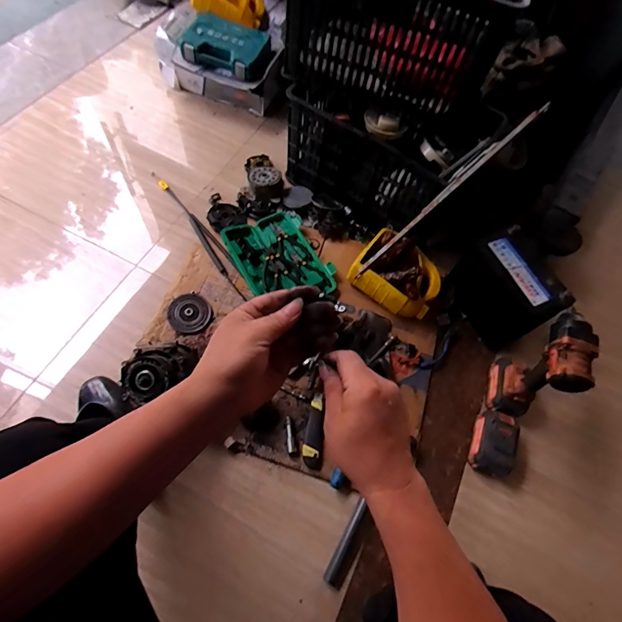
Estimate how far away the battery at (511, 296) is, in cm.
95.4
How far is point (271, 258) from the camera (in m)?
1.015
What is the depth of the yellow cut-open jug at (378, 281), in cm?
98.7
